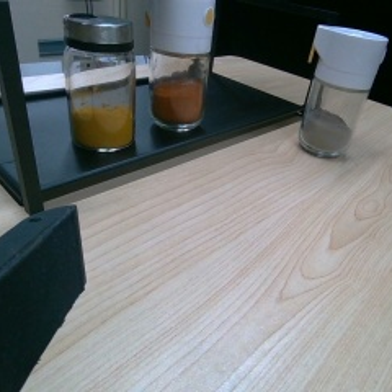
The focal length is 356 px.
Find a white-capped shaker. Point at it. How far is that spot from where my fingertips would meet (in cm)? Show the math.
Where the fingertips would meet: pixel (242, 220), depth ≈ 11.4 cm
White-capped shaker: pixel (342, 90), depth ≈ 41.8 cm
Forward = object depth − fingertip depth = 41.8 − 11.4 = 30.4 cm
Right of the fingertips ≈ 14.4 cm
Down from the fingertips ≈ -13.3 cm
Total distance = √(forward² + right² + down²) = √(30.4² + 14.4² + (-13.3)²) = 36.2 cm
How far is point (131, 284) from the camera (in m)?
0.246
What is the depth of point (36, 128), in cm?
40.8
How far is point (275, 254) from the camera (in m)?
0.293
